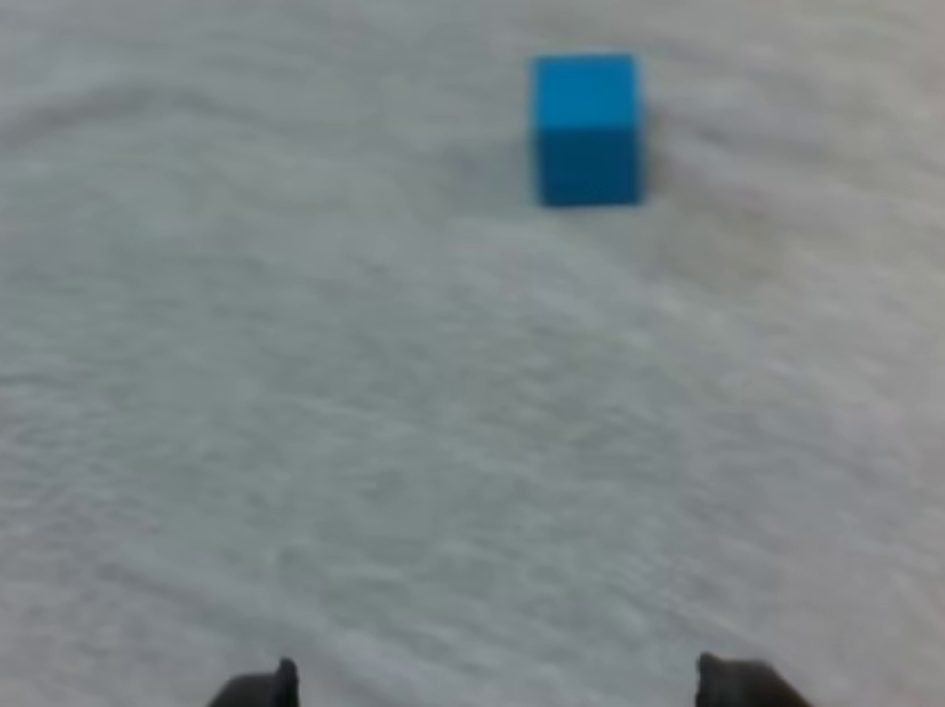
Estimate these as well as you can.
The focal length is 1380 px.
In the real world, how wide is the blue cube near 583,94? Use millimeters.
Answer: approx. 37 mm
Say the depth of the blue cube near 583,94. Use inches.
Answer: approx. 19.6 in
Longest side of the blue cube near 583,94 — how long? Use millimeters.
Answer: approx. 54 mm
